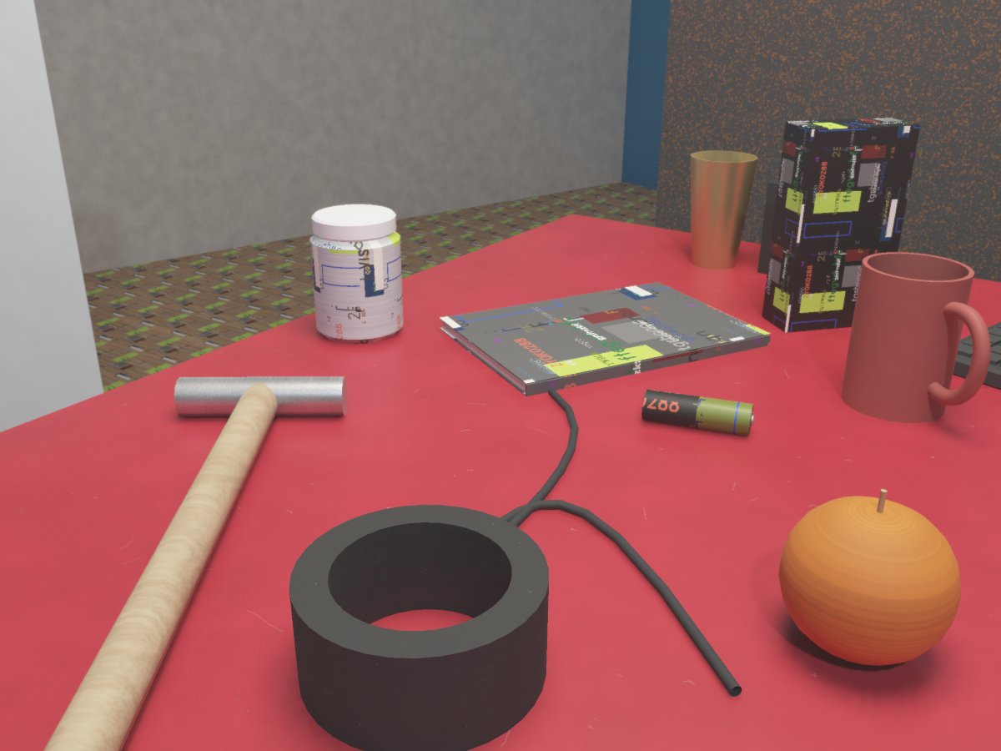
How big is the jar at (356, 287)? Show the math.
Physical span ≈ 11.2 cm
Endpoints: (353, 204), (359, 343)
Apparent span = √((359 − 353)² + (343 − 204)²) = 139 px
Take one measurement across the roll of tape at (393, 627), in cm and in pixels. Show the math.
Physical span ≈ 10.1 cm
Endpoints: (293, 627), (547, 627)
Apparent span = 547 − 293 = 254 px
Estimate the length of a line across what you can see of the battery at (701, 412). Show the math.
Physical span ≈ 7.1 cm
Endpoints: (642, 404), (753, 420)
Apparent span = √((753 − 642)² + (420 − 404)²) = 112 px
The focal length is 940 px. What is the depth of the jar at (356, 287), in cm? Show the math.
Distance = focal length × physical span ÷ apparent span = 940 × 11.2 ÷ 139 = 75.7 cm
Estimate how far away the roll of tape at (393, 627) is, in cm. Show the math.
Distance = focal length × physical span ÷ apparent span = 940 × 10.1 ÷ 254 = 37.4 cm
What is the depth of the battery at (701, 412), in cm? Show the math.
Distance = focal length × physical span ÷ apparent span = 940 × 7.1 ÷ 112 = 59.6 cm
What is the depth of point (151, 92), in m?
3.615
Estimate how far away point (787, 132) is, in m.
0.752
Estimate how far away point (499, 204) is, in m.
4.797
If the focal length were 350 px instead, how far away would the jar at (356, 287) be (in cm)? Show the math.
Distance = focal length × physical span ÷ apparent span = 350 × 11.2 ÷ 139 = 28.2 cm
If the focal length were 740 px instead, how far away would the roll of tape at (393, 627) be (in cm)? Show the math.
Distance = focal length × physical span ÷ apparent span = 740 × 10.1 ÷ 254 = 29.4 cm
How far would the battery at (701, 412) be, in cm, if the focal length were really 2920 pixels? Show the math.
Distance = focal length × physical span ÷ apparent span = 2920 × 7.1 ÷ 112 = 185.1 cm
